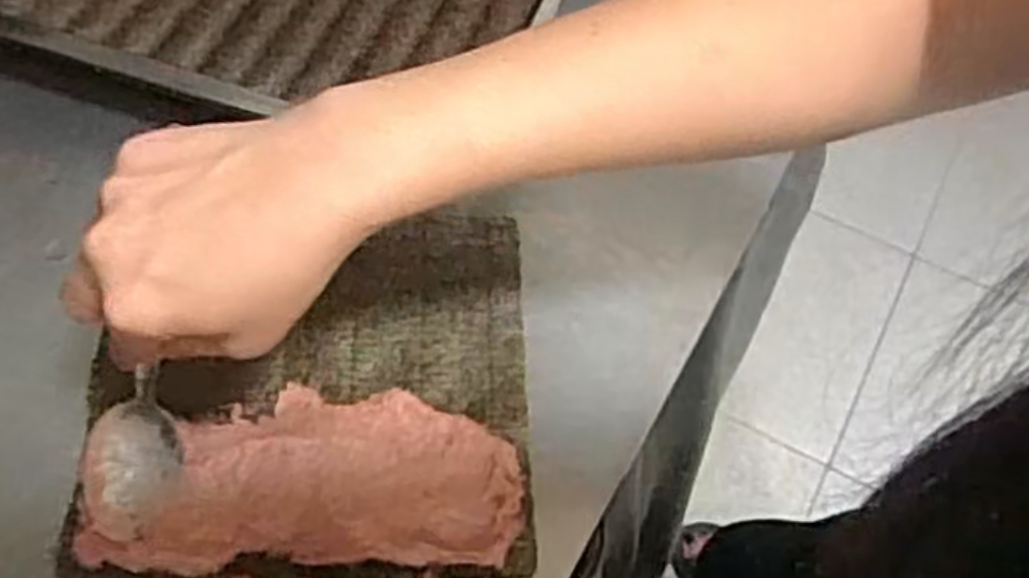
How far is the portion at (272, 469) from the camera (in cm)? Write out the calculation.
Endpoints: (79, 488), (524, 474)
Real span ≈ 19.8 cm
Span in pixels = sqrt((524 - 79)^2 + (488 - 474)^2) = 445 px
Focal length ≈ 1030 px
Depth = focal length * real span / span in pixels = 1030 * 19.8 / 445 = 45.8 cm
